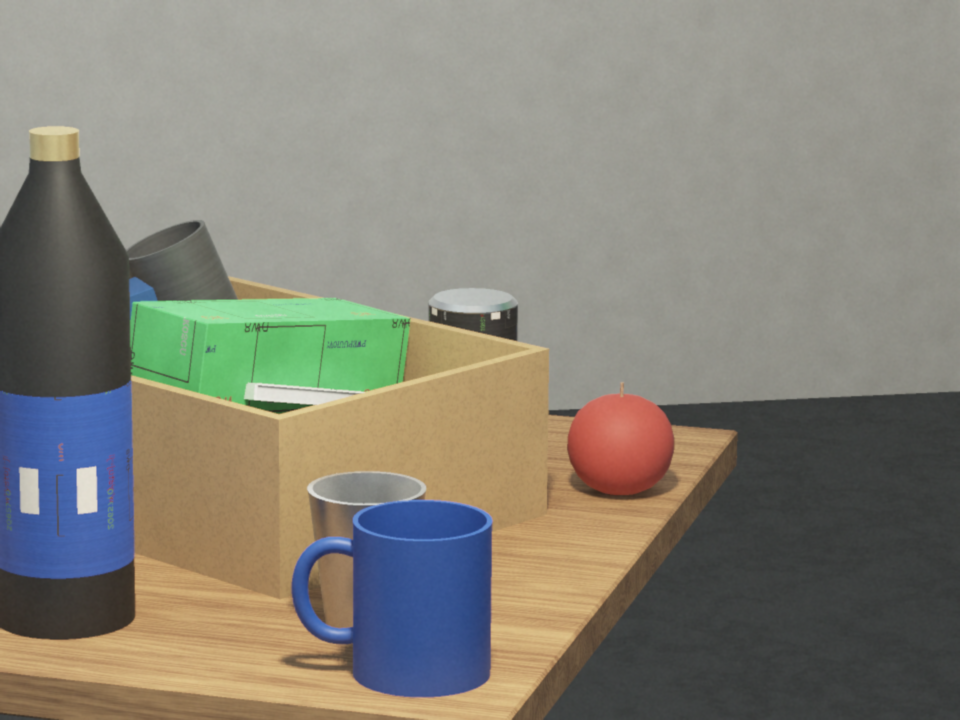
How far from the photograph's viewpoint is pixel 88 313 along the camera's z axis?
191.3 centimetres

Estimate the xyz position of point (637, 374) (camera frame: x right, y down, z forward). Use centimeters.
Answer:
(24.5, 2.3, 493.4)

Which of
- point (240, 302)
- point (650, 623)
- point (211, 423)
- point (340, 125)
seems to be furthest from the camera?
point (340, 125)

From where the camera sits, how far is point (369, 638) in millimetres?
1869

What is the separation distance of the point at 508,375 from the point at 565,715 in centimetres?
151.0

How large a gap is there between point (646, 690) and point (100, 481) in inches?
72.41

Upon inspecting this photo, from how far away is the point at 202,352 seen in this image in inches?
83.10

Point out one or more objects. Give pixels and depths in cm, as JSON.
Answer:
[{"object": "box", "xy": [267, 346], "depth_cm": 215.2}]

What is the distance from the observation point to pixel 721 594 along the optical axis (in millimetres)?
4050

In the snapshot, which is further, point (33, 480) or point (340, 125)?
point (340, 125)

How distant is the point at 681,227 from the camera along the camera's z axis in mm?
4890

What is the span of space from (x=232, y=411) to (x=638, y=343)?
2915mm

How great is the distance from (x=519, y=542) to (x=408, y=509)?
0.254 meters

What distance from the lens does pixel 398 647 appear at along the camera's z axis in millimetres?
1859

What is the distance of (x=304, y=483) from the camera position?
203.5 centimetres

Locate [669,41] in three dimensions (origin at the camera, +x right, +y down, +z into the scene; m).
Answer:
(0.288, -0.484, 4.814)

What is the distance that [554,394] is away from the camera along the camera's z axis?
4914 millimetres

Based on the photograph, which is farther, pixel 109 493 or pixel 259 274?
pixel 259 274
